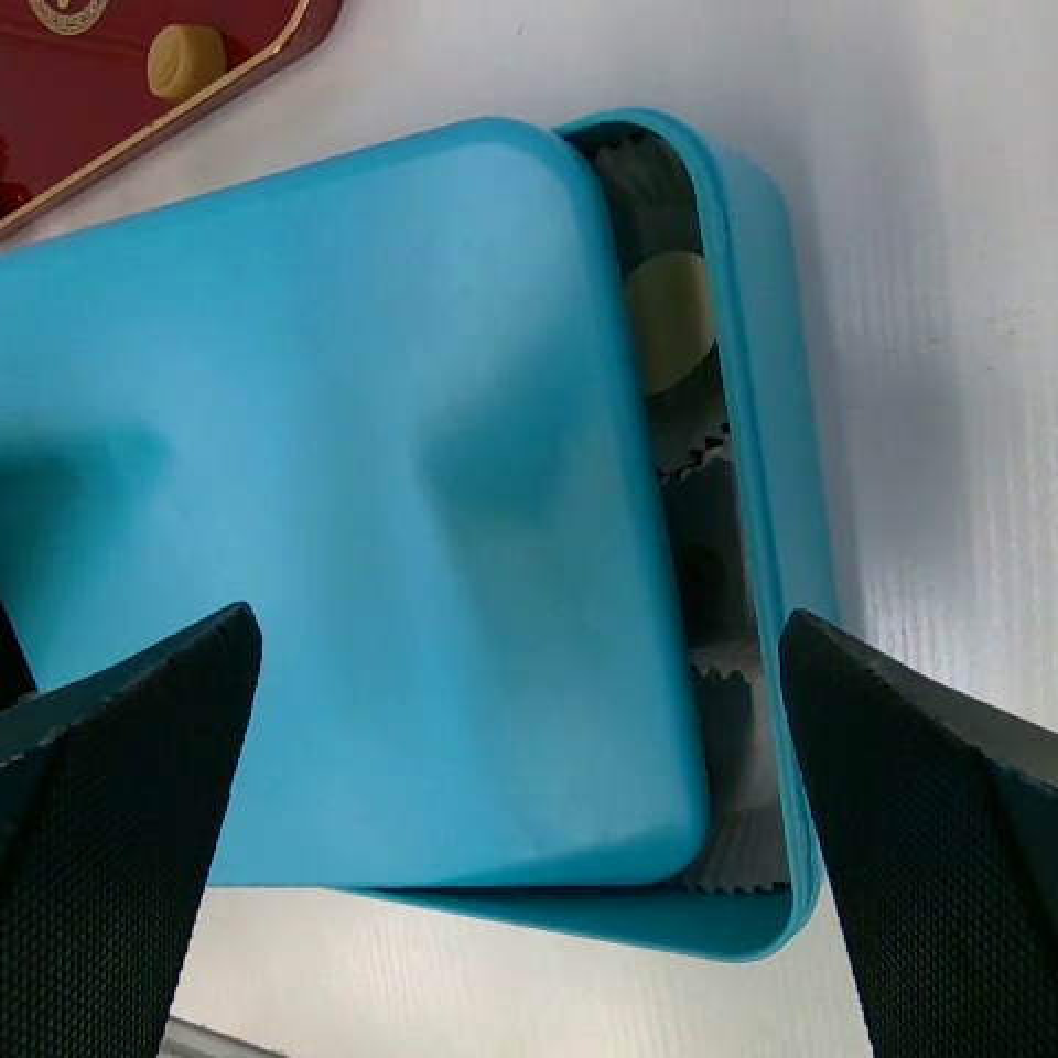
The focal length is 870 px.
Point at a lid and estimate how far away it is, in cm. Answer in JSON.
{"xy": [331, 395], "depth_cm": 17.1}
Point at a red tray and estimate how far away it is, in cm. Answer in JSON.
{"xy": [47, 76], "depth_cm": 32.0}
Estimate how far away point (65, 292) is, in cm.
18.0
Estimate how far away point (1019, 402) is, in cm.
19.1
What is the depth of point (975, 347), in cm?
19.3
